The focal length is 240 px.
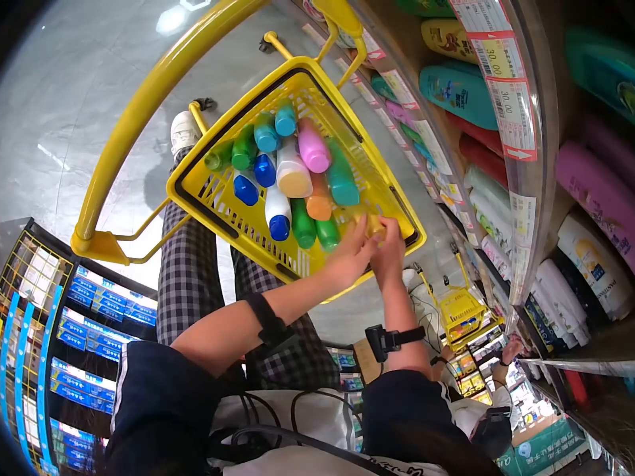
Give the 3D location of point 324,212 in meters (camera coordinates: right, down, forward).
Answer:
(0.012, -0.040, 0.393)

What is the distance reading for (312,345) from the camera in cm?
42.8

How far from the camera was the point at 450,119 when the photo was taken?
0.395m

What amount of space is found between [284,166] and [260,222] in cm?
16.1

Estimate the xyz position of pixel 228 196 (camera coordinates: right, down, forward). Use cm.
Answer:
(-16.8, -7.8, 43.7)

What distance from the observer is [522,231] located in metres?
0.269

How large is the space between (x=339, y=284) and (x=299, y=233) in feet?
0.514

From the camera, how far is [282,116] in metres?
0.339

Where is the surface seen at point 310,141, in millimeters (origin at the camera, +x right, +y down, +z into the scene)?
(-12, -151, 361)

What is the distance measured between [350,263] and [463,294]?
1461mm

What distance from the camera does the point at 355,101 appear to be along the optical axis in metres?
0.728

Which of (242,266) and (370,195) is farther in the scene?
(370,195)

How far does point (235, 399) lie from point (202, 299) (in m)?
0.179

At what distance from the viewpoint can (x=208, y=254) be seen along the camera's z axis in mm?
463

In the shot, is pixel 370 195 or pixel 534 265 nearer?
pixel 534 265

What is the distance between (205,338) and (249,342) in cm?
5.2

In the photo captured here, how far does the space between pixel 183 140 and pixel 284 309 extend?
64.0cm

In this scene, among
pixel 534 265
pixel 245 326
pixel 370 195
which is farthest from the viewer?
pixel 370 195

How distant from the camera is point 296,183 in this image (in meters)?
0.356

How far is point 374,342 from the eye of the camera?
0.401 metres

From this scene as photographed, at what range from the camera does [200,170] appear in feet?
1.259

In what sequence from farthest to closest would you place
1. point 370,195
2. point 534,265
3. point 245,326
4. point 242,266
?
point 370,195 > point 242,266 > point 534,265 > point 245,326
